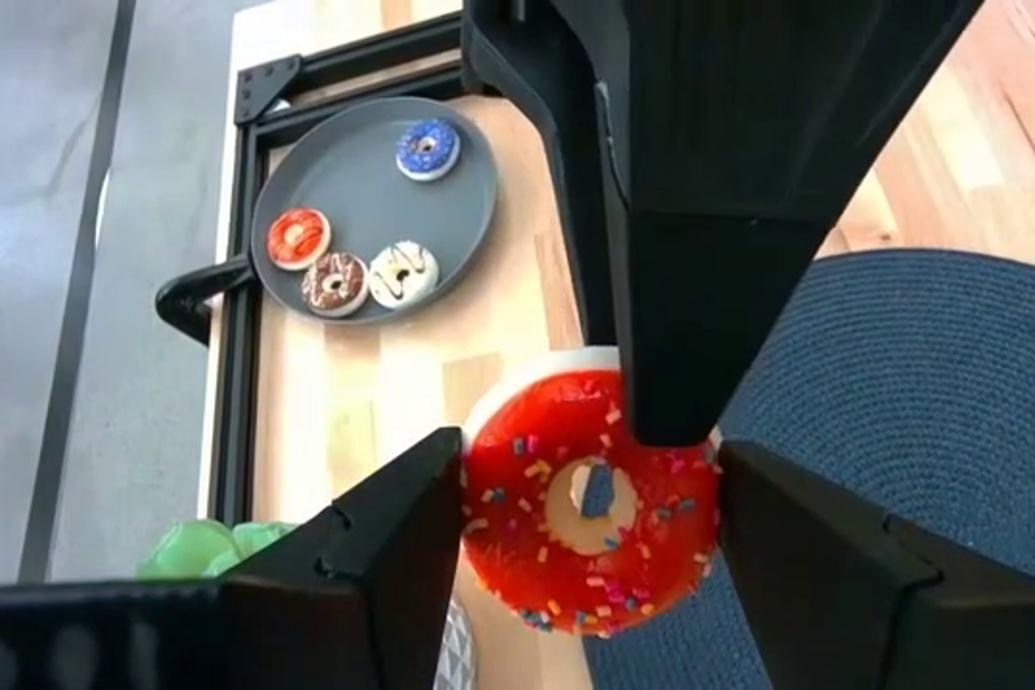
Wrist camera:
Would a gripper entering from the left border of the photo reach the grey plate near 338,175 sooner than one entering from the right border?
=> yes
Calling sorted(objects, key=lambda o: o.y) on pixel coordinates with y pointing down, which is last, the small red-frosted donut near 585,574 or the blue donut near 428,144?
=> the small red-frosted donut
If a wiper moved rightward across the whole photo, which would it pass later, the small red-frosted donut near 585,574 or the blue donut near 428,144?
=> the small red-frosted donut
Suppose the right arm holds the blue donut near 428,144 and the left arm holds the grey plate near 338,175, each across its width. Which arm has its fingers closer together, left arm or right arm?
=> right arm
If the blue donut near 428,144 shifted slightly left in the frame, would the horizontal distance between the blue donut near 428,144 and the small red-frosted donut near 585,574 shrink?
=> no
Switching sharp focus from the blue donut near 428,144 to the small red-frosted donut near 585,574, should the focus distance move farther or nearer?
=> nearer
